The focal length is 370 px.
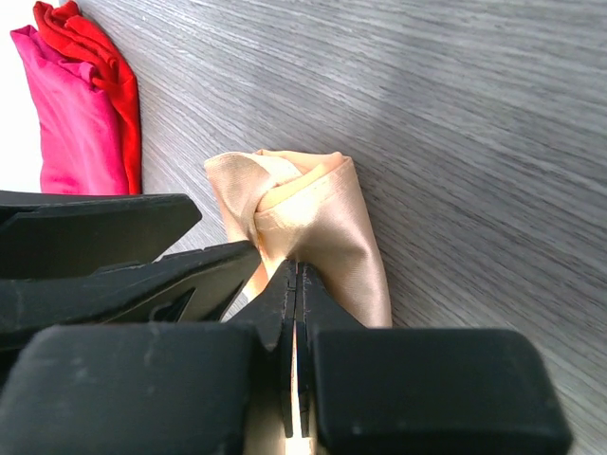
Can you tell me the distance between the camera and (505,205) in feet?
0.339

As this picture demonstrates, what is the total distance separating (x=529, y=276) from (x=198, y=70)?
0.196 metres

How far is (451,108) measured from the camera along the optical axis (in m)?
0.109

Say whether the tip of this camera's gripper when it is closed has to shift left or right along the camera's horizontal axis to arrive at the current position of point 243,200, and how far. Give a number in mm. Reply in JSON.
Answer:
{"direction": "left", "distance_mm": 20}

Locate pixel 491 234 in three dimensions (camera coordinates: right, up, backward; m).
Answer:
(0.055, -0.002, -0.108)

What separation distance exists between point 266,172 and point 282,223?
0.063ft

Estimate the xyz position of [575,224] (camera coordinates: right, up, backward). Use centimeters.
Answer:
(6.8, 0.1, -9.2)

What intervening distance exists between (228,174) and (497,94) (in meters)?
0.094

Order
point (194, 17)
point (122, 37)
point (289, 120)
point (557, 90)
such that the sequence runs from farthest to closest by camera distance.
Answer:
point (122, 37) → point (194, 17) → point (289, 120) → point (557, 90)

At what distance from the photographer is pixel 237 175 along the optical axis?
0.140 metres

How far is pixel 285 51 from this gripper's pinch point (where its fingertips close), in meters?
0.093

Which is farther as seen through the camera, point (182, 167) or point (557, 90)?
point (182, 167)

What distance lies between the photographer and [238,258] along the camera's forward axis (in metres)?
0.136

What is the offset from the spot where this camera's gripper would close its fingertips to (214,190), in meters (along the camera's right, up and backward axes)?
(-0.034, 0.033, -0.004)

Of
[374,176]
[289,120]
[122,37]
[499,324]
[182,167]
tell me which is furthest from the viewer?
[122,37]

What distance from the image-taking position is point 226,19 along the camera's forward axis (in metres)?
0.183

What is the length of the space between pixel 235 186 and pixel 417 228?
0.068 m

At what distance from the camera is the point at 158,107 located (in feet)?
0.872

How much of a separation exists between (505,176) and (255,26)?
128mm

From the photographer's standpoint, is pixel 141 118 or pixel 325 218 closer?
pixel 325 218

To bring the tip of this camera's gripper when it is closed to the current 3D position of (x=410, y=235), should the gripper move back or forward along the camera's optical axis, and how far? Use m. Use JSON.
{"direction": "back", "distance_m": 0.020}

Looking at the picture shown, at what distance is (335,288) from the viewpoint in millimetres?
130

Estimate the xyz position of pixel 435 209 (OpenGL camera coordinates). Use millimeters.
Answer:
(42, 6, -120)

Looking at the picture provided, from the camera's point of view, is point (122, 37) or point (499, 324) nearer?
point (499, 324)

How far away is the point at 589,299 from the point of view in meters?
0.093

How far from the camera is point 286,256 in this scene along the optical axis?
134 millimetres

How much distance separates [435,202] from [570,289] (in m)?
0.043
